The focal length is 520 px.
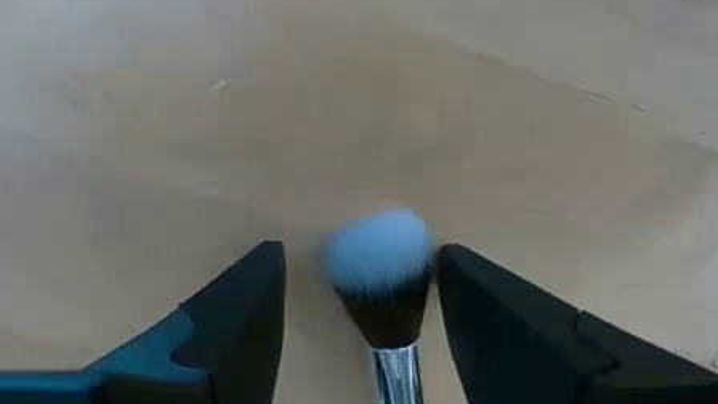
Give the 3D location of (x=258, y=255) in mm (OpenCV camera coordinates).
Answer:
(-19, 10, 96)

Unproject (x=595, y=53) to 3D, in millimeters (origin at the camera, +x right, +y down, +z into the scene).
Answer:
(43, -27, 96)

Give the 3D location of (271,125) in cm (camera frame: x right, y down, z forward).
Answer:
(-1.6, -1.4, 9.6)

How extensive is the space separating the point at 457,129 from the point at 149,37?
0.058 m

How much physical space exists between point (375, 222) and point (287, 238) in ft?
0.059

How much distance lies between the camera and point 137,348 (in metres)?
0.060

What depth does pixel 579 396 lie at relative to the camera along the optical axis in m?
0.063

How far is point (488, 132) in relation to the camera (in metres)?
0.100

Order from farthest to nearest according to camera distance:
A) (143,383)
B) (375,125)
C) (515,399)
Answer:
(375,125) → (515,399) → (143,383)

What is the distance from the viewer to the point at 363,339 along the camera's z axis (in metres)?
0.116

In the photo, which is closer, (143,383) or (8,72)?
(143,383)

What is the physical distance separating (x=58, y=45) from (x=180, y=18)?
2.2cm

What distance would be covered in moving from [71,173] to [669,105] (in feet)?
0.376

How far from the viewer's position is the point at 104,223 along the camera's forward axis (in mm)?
100

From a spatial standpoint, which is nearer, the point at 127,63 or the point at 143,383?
the point at 143,383

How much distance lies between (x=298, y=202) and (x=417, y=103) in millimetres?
30

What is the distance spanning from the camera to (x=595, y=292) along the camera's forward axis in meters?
0.116

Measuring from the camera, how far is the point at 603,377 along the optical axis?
6.1 cm

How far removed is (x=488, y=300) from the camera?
0.085m

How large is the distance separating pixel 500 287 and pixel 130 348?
0.056 meters

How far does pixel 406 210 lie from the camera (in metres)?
0.105

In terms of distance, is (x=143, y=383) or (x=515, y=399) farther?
(x=515, y=399)

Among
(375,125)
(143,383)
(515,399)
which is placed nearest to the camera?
(143,383)
